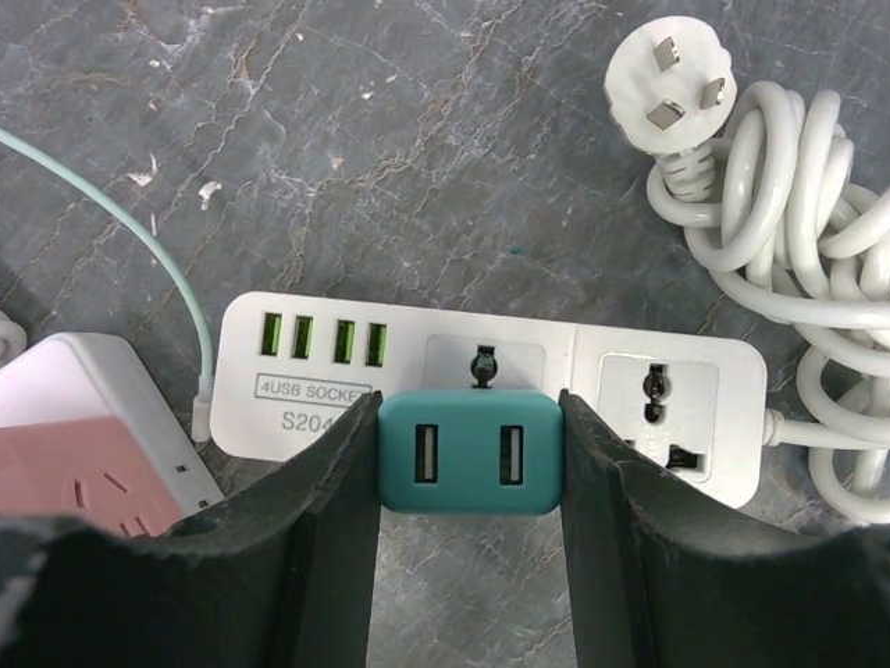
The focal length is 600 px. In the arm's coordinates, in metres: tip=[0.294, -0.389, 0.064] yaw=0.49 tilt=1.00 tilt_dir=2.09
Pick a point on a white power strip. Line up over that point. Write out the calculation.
White power strip: at (306, 397)
Going straight down, the gripper lands at: (474, 410)
Gap right in the image ≈ -0.049 m
Gap up in the image ≈ 0.004 m
Image right, in the arm's axes = (cos(yaw), sin(yaw)) = (cos(0.49), sin(0.49)) = (0.882, 0.471)
Image up, in the arm's axes = (-sin(yaw), cos(yaw)) = (-0.471, 0.882)
Move = gap right × image right + gap up × image up = -0.049 × (0.882, 0.471) + 0.004 × (-0.471, 0.882) = (-0.045, -0.020) m
New position = tip + move = (0.294, -0.389) + (-0.045, -0.020) = (0.249, -0.409) m
Length of the move = √((-0.045)² + (-0.020)²) = 0.049 m
Lined up before the move (within 0.02 m)? 0.049 ≥ 0.02, so no
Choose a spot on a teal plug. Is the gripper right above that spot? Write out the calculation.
Teal plug: at (467, 466)
Going straight down, the gripper lands at: (474, 410)
Gap right in the image ≈ -0.001 m
Gap up in the image ≈ -0.012 m
Image right, in the arm's axes = (cos(yaw), sin(yaw)) = (cos(0.49), sin(0.49)) = (0.882, 0.471)
Image up, in the arm's axes = (-sin(yaw), cos(yaw)) = (-0.471, 0.882)
Move = gap right × image right + gap up × image up = -0.001 × (0.882, 0.471) + (-0.012) × (-0.471, 0.882) = (0.005, -0.011) m
New position = tip + move = (0.294, -0.389) + (0.005, -0.011) = (0.299, -0.400) m
Length of the move = √(0.005² + (-0.011)²) = 0.012 m
Lined up (within 0.02 m)? 0.012 < 0.02, so yes
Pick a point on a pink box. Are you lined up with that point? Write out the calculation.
Pink box: at (36, 475)
Going straight down, the gripper lands at: (474, 410)
Gap right in the image ≈ -0.097 m
Gap up in the image ≈ -0.014 m
Image right, in the arm's axes = (cos(yaw), sin(yaw)) = (cos(0.49), sin(0.49)) = (0.882, 0.471)
Image up, in the arm's axes = (-sin(yaw), cos(yaw)) = (-0.471, 0.882)
Move = gap right × image right + gap up × image up = -0.097 × (0.882, 0.471) + (-0.014) × (-0.471, 0.882) = (-0.079, -0.058) m
New position = tip + move = (0.294, -0.389) + (-0.079, -0.058) = (0.215, -0.447) m
Length of the move = √((-0.079)² + (-0.058)²) = 0.098 m
Lined up (within 0.02 m)? 0.098 ≥ 0.02, so no
